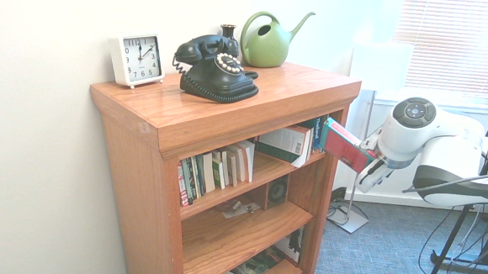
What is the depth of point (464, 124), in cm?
61.4
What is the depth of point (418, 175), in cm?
62.2
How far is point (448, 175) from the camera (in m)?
0.588
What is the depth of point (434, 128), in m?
0.607
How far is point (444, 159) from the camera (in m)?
0.602
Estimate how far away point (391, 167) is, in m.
0.751
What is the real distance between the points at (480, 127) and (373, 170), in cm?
21.0
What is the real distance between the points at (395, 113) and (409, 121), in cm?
3.2
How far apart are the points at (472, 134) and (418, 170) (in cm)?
11.0
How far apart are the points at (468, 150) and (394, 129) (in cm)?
12.7
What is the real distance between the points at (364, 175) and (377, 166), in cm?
3.4
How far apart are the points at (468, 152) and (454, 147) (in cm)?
2.3
